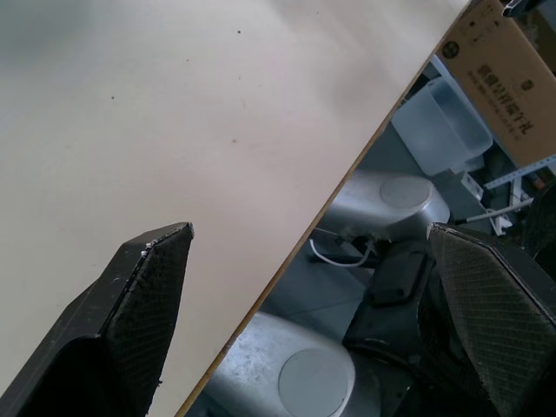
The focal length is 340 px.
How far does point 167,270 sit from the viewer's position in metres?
0.079

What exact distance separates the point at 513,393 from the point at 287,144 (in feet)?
0.474

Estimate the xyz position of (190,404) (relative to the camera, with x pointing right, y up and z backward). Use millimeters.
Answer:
(-31, -70, -121)

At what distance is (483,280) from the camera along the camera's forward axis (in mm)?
75

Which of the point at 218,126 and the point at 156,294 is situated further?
the point at 218,126

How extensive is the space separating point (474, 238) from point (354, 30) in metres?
0.224

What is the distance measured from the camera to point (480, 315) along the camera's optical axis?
77 millimetres

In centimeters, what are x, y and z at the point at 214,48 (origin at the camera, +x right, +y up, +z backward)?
(-3.4, 8.4, -18.2)

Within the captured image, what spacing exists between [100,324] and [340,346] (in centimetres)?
28.1

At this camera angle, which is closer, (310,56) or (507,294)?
(507,294)

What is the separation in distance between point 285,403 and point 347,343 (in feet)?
0.301

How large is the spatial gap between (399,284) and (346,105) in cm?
20.1

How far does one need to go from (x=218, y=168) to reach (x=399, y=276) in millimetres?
259

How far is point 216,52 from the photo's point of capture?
0.597 ft

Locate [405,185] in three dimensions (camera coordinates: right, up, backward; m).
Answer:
(0.150, 0.025, -0.406)

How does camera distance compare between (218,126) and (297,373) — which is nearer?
(218,126)

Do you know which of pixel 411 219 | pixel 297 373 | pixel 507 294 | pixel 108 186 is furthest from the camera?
pixel 411 219

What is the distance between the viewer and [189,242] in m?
0.099

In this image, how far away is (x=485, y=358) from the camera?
2.95 inches

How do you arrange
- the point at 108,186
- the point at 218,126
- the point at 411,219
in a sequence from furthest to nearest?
the point at 411,219
the point at 218,126
the point at 108,186

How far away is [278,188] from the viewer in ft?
0.569

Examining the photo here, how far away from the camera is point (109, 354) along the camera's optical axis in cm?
5.7

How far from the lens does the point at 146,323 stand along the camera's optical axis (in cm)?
6.8
